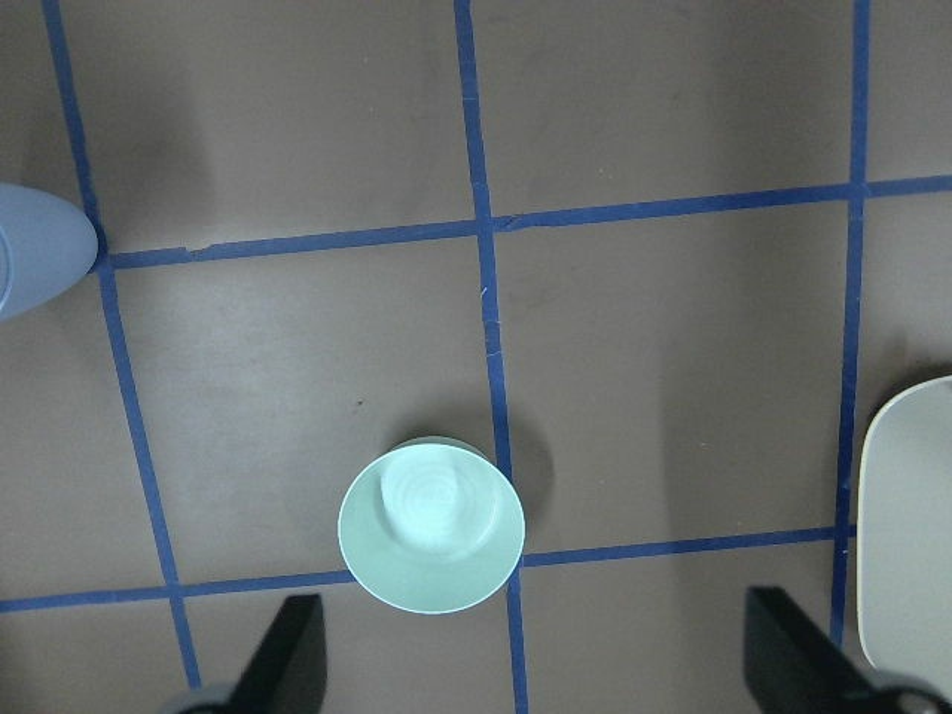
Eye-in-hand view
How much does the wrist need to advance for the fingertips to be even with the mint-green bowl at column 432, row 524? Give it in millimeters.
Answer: 318 millimeters
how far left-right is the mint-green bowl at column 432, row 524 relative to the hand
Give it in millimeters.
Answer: 46 millimeters left
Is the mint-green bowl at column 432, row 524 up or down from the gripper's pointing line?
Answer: down
